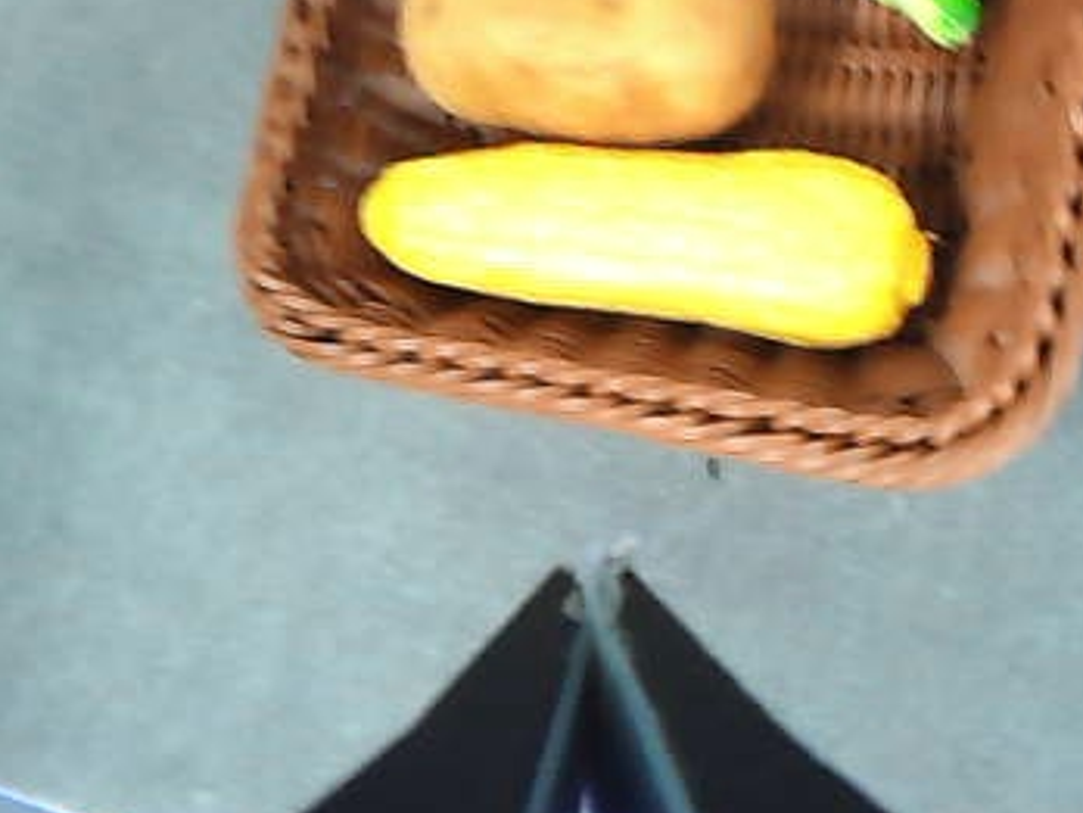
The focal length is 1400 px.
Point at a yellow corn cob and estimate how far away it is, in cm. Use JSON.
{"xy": [782, 244], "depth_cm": 30.1}
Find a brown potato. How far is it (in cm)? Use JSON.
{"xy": [574, 10], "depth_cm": 30.5}
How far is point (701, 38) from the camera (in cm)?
30.3
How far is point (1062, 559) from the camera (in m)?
0.33
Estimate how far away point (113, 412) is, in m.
0.40
